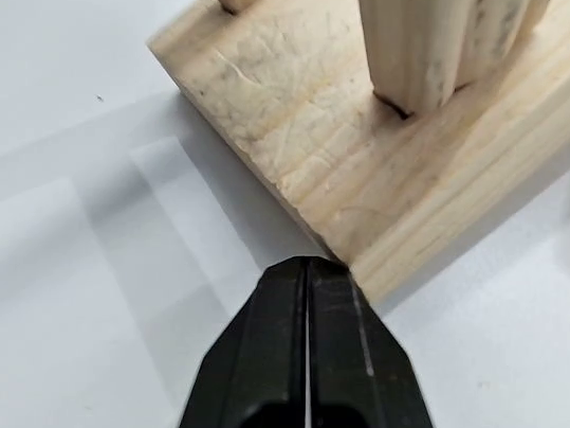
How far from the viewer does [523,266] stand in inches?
3.73

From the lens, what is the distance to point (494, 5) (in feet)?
0.22

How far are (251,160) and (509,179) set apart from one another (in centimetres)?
8.2

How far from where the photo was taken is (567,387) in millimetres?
76

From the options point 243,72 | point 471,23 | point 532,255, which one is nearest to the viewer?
point 471,23

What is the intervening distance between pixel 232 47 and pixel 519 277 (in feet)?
0.42

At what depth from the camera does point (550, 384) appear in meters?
0.08

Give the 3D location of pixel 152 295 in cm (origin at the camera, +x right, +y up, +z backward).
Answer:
(-4.9, -3.1, -12.1)

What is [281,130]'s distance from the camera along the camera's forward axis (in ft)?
0.34

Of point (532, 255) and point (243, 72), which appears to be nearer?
point (532, 255)

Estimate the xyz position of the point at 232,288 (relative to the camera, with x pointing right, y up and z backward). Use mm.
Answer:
(-19, -27, -115)

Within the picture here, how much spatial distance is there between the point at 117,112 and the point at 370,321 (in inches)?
6.63

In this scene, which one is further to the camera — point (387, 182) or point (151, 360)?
point (151, 360)

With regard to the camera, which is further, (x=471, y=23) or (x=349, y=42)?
(x=349, y=42)

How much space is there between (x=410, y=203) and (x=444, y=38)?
0.115ft

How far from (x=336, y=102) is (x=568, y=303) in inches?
3.54

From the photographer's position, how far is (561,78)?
7.9cm

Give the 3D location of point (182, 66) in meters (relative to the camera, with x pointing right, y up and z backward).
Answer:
(-0.040, 0.058, -0.136)

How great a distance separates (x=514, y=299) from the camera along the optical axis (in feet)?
0.30

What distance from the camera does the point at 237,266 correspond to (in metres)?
0.12

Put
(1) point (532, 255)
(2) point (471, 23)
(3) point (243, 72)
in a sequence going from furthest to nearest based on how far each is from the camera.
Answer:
(3) point (243, 72), (1) point (532, 255), (2) point (471, 23)

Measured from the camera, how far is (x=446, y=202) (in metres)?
0.08

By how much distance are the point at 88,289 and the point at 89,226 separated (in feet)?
0.10
